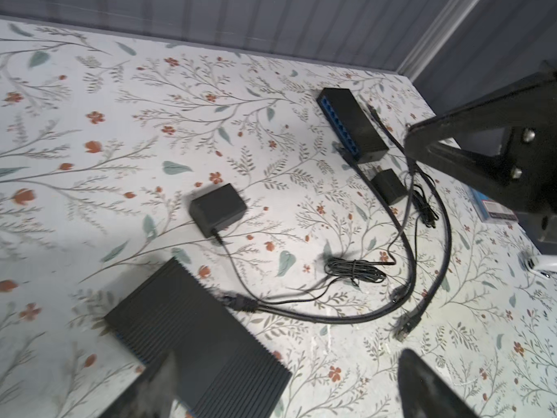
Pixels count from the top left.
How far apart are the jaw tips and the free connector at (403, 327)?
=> It's 28.3cm.
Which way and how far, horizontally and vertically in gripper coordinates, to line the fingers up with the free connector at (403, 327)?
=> Move the gripper 14.1cm right and 17.7cm down.
